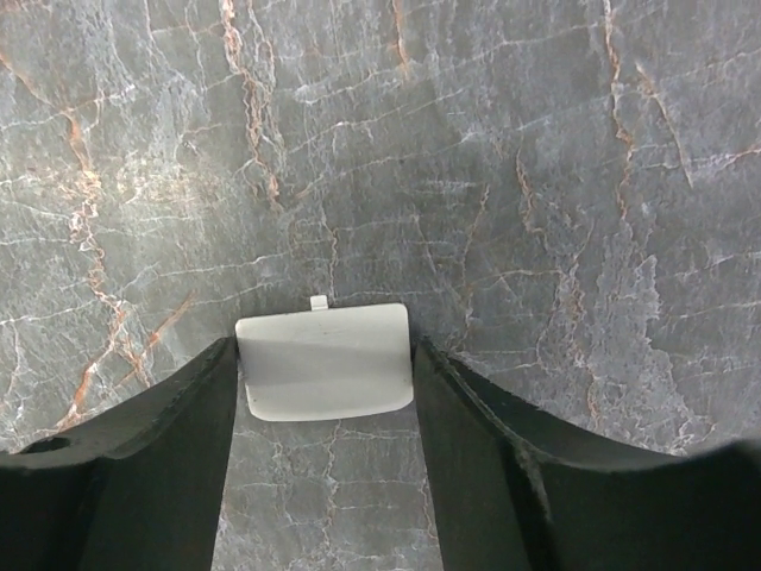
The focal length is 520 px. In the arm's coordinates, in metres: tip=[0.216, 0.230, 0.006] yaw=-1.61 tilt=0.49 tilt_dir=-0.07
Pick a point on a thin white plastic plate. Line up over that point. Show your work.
Thin white plastic plate: pixel (327, 369)
Where the gripper would land: (324, 345)
Error right in the image ~ 0.000 m
Error up in the image ~ -0.008 m
Image right, in the arm's axes = (cos(yaw), sin(yaw)) = (cos(-1.61), sin(-1.61)) = (-0.039, -0.999)
Image up, in the arm's axes = (-sin(yaw), cos(yaw)) = (0.999, -0.039)
Move = error right * image right + error up * image up = 0.000 * (-0.039, -0.999) + (-0.008) * (0.999, -0.039) = (-0.008, 0.000) m
New position = tip + move = (0.216, 0.230) + (-0.008, 0.000) = (0.208, 0.230) m
Length of the move = sqrt((-0.008)**2 + 0.000**2) = 0.008 m
Lined up already (within 0.02 m)? 0.008 < 0.02, so yes
